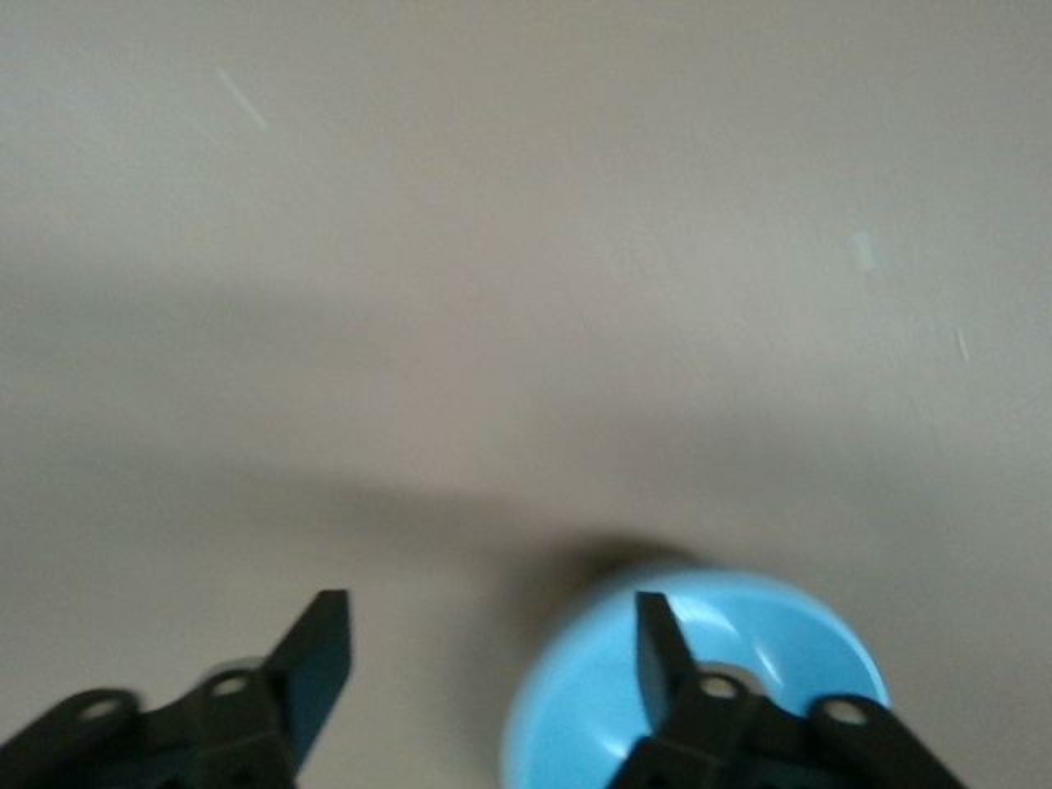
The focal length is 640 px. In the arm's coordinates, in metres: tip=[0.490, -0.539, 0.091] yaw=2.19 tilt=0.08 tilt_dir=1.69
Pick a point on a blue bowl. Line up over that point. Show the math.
Blue bowl: pixel (579, 719)
Where the gripper would land: (489, 534)
Error right in the picture ≈ 0.032 m
Error up in the picture ≈ -0.071 m
Picture right, in the arm's axes = (cos(yaw), sin(yaw)) = (cos(2.19), sin(2.19)) = (-0.580, 0.814)
Picture up, in the arm's axes = (-sin(yaw), cos(yaw)) = (-0.814, -0.580)
Move = error right × picture right + error up × picture up = 0.032 × (-0.580, 0.814) + (-0.071) × (-0.814, -0.580) = (0.039, 0.067) m
Goal = tip + move = (0.490, -0.539) + (0.039, 0.067) = (0.529, -0.472) m
Length of the move = √(0.039² + 0.067²) = 0.078 m
Already lined up (within 0.02 m)? 0.078 ≥ 0.02, so no
